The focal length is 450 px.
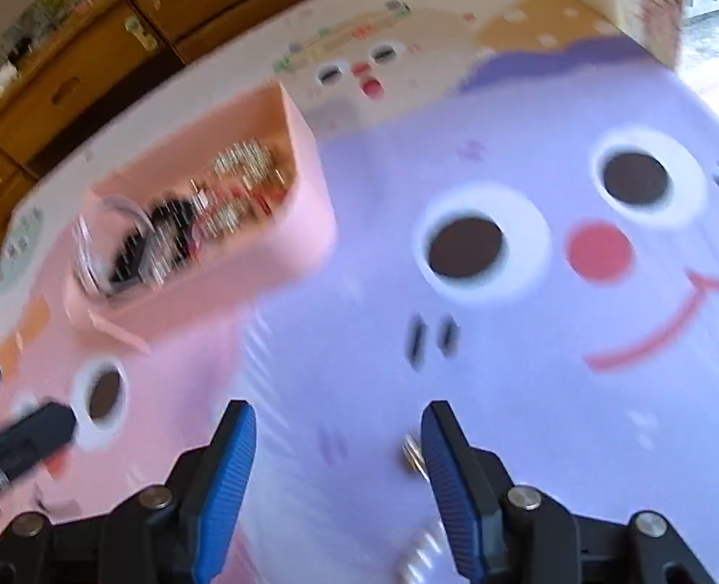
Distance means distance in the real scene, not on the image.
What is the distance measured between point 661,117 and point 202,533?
11.29 inches

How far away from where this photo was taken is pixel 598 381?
166mm

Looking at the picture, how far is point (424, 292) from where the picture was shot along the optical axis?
0.701ft

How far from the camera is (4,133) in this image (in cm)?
75.8

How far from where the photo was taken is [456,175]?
9.31 inches

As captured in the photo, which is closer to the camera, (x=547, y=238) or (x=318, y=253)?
(x=547, y=238)

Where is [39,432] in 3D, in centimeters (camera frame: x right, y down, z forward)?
(-10.7, 4.8, 11.6)

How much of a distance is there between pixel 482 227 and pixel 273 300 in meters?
0.119

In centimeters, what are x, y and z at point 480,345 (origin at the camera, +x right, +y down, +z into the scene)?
(5.4, 2.4, 19.3)

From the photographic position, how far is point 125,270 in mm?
287

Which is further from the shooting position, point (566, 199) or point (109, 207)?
point (109, 207)

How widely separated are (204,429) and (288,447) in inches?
2.12

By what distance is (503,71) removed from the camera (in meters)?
0.260

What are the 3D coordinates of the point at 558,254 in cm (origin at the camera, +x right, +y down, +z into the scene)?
(9.5, -1.8, 19.7)

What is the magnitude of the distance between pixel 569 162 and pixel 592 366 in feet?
0.366

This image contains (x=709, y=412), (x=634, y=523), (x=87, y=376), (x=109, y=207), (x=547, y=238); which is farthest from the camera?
(x=109, y=207)

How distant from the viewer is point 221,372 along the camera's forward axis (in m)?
0.236

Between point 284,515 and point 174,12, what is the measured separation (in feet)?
3.068

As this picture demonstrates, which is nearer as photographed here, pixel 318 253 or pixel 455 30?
pixel 318 253

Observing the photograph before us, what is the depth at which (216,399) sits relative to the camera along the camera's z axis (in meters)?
0.229

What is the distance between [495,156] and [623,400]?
0.477ft

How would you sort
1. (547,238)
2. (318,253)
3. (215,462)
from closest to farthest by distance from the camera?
(215,462) → (547,238) → (318,253)

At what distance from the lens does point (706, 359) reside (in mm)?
149
